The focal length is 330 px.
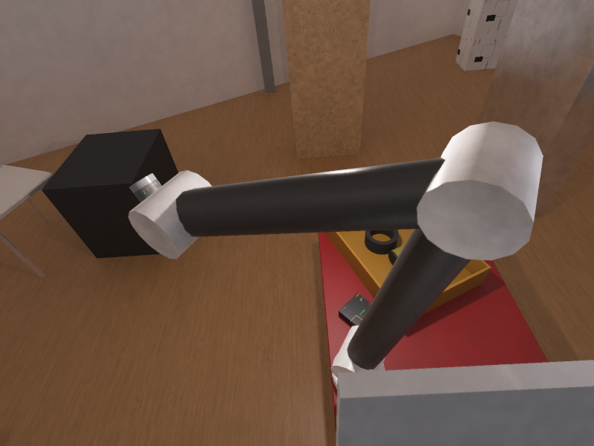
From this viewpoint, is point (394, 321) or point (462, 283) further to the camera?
point (462, 283)

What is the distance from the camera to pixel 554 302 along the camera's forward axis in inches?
62.31

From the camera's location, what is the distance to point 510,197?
0.864 ft

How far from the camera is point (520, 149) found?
0.986 feet

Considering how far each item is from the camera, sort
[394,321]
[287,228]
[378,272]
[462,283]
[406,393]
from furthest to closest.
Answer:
[378,272] → [462,283] → [394,321] → [287,228] → [406,393]

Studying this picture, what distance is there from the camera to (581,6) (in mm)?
1386

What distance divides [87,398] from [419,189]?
1.716 m

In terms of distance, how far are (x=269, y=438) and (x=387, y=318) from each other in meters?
1.070

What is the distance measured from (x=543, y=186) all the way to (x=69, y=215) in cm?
254.7

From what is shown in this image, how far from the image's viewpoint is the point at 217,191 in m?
0.445

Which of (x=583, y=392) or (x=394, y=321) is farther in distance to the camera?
(x=394, y=321)

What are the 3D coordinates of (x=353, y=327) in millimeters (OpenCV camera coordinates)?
(129, 237, 753)

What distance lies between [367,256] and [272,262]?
0.923 m

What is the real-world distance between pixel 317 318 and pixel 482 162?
143.5 cm

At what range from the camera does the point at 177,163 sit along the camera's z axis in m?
2.665

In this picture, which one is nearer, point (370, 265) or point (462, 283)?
point (462, 283)

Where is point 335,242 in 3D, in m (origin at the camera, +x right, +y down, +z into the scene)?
(0.124, 0.064, 1.077)

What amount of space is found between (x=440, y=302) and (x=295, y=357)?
31.94 inches

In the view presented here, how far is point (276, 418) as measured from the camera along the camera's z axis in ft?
4.359

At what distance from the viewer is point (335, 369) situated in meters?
0.712

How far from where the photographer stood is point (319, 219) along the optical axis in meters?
0.375

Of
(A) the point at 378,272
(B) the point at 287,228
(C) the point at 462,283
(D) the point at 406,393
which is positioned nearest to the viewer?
(D) the point at 406,393

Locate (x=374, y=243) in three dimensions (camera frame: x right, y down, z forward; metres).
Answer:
(0.240, 0.063, 1.026)
